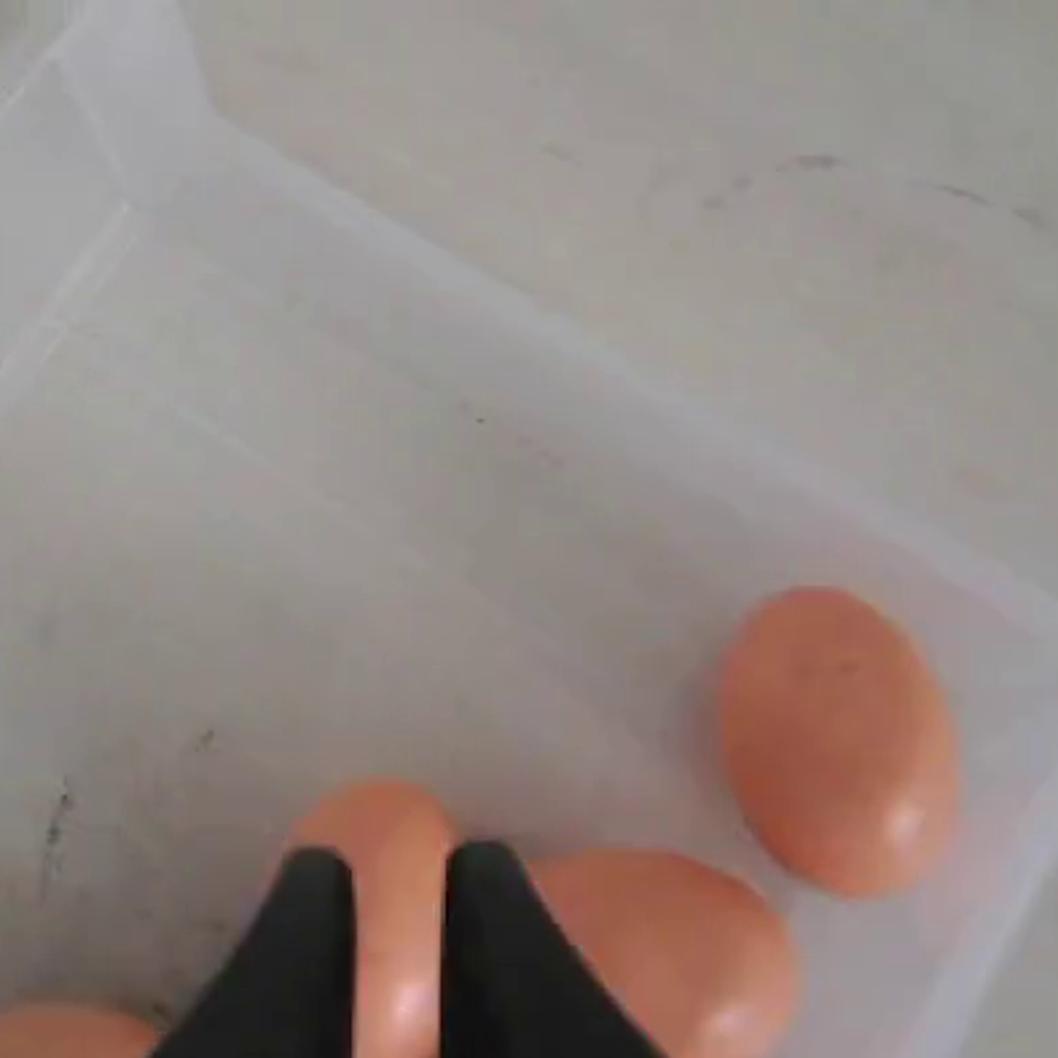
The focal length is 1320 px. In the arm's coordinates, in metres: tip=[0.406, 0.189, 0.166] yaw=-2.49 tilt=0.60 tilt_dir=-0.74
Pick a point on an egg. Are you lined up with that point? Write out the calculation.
Egg: pixel (393, 820)
Spot straight below the gripper: (478, 918)
Offset right in the picture ≈ -0.015 m
Offset up in the picture ≈ 0.019 m
Picture right, in the arm's axes = (cos(yaw), sin(yaw)) = (cos(-2.49), sin(-2.49)) = (-0.795, -0.606)
Picture up, in the arm's axes = (-sin(yaw), cos(yaw)) = (0.606, -0.795)
Move = offset right × picture right + offset up × picture up = -0.015 × (-0.795, -0.606) + 0.019 × (0.606, -0.795) = (0.023, -0.006) m
Goal = tip + move = (0.406, 0.189) + (0.023, -0.006) = (0.429, 0.183) m
Length of the move = √(0.023² + (-0.006)²) = 0.024 m
Lined up (within 0.02 m)? 0.024 ≥ 0.02, so no
